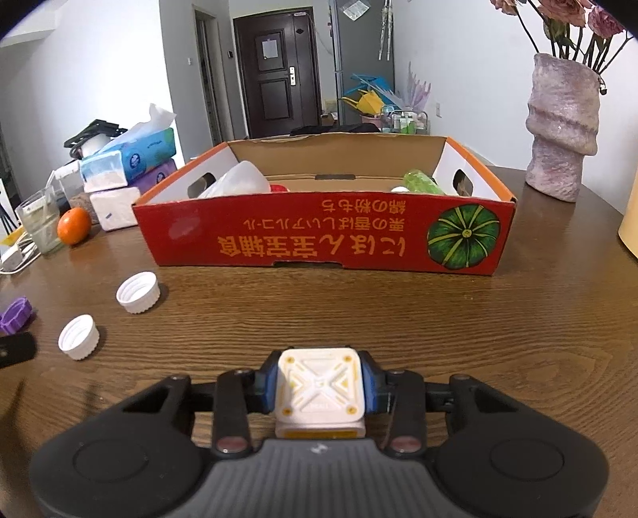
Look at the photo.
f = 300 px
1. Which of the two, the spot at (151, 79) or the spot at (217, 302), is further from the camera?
the spot at (151, 79)
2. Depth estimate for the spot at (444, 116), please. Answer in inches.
55.1 inches
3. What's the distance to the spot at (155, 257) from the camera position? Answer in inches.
10.6 inches
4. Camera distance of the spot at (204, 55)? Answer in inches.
100.7 inches
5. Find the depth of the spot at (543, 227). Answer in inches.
11.5 inches
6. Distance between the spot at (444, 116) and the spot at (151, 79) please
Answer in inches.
94.5 inches
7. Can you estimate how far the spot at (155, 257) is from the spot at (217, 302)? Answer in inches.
4.2 inches
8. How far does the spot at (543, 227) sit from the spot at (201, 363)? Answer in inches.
15.7 inches
